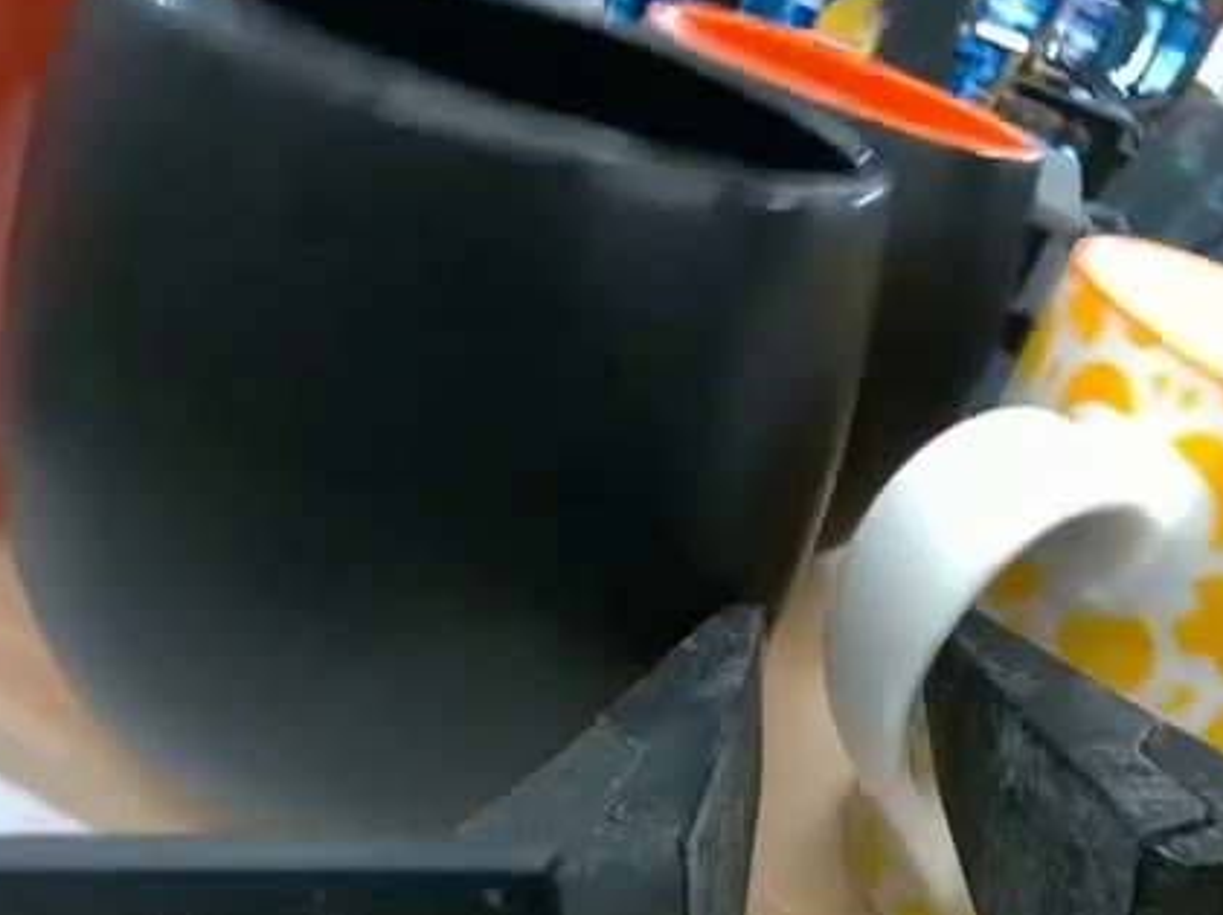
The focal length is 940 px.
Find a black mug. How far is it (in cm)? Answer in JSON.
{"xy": [443, 291], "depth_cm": 7.8}
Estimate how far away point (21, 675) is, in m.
0.14
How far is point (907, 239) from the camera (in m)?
0.18
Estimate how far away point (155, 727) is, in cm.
10.8
